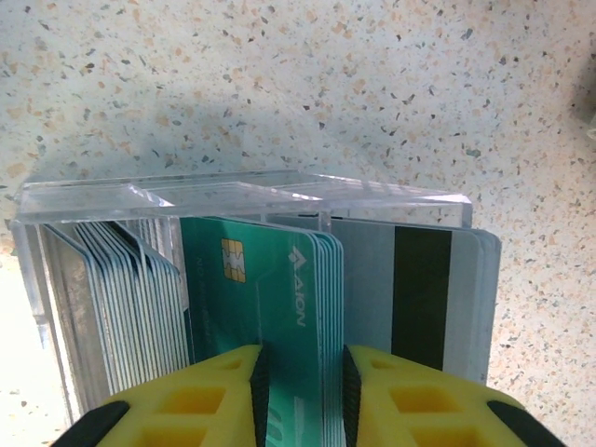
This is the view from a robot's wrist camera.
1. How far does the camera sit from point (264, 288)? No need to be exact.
9 centimeters
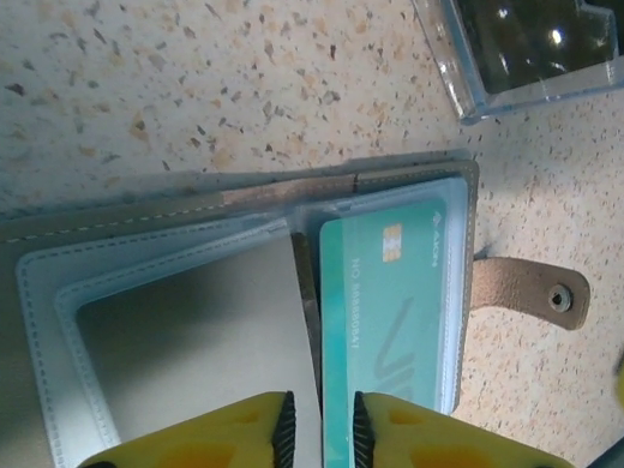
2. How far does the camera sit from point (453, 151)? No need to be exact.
17 centimeters
